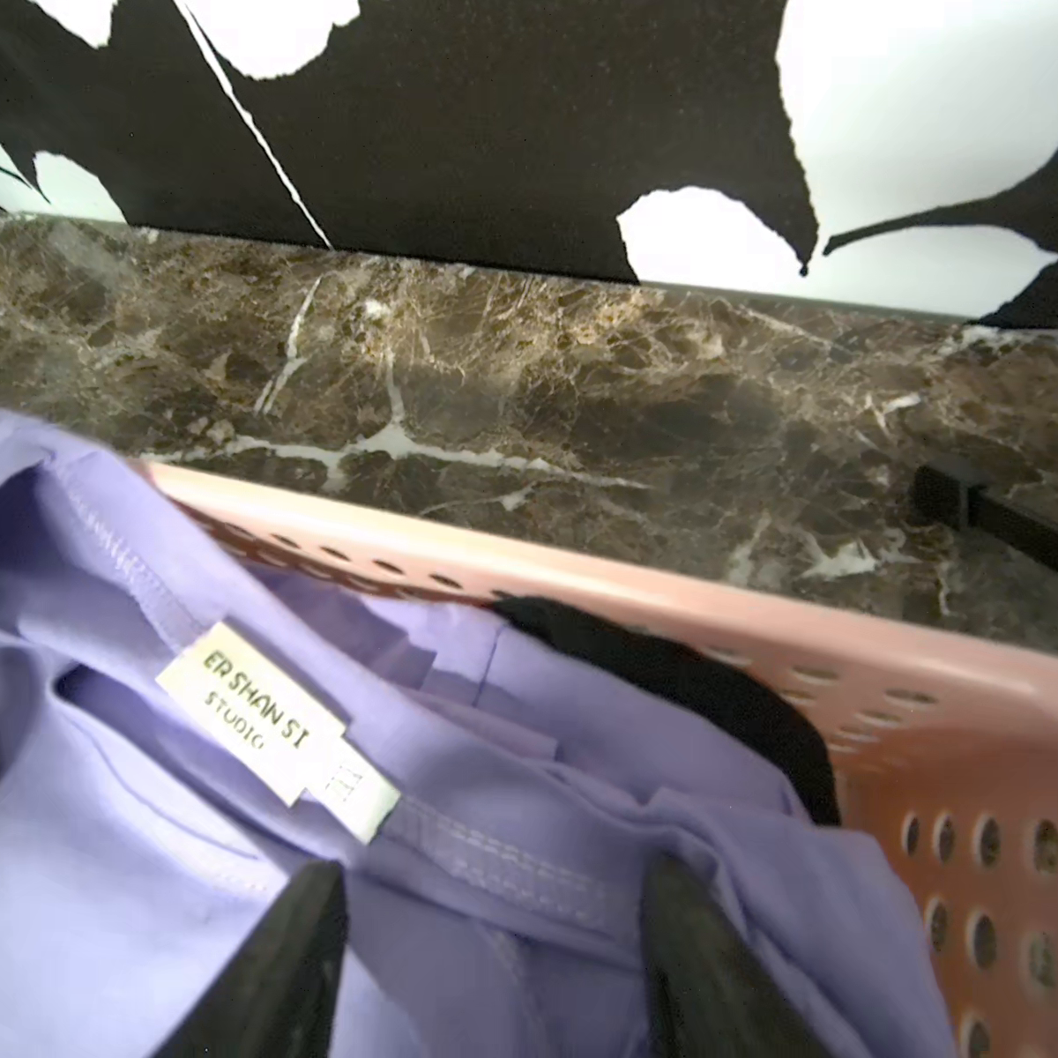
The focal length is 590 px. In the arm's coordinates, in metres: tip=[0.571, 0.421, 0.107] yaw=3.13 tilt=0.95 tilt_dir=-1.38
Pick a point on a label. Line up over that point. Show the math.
Label: pixel (251, 711)
Spot straight below the gripper: (569, 868)
Offset right in the picture ≈ -0.050 m
Offset up in the picture ≈ 0.027 m
Picture right, in the arm's axes = (cos(yaw), sin(yaw)) = (cos(3.13), sin(3.13)) = (-1.000, 0.012)
Picture up, in the arm's axes = (-sin(yaw), cos(yaw)) = (-0.012, -1.000)
Move = offset right · picture right + offset up · picture up = -0.050 · (-1.000, 0.012) + 0.027 · (-0.012, -1.000) = (0.050, -0.028) m
Goal = tip + move = (0.571, 0.421) + (0.050, -0.028) = (0.621, 0.393) m
Length of the move = √(0.050² + (-0.028)²) = 0.057 m
Lined up before the move (within 0.02 m)? 0.057 ≥ 0.02, so no
